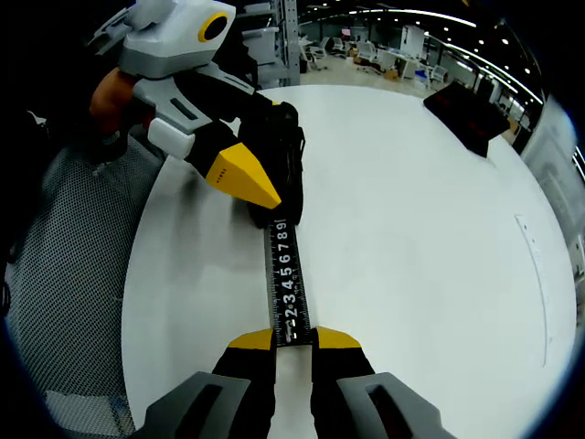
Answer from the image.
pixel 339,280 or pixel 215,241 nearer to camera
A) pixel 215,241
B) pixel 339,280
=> B
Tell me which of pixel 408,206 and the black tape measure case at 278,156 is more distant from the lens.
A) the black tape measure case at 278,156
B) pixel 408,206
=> B
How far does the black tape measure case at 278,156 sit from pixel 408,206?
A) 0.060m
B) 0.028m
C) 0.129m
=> C
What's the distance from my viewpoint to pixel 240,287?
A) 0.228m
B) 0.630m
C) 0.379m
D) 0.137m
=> D
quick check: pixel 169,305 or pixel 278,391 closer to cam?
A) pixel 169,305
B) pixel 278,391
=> B
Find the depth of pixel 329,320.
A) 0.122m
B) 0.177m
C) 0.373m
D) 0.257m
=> A
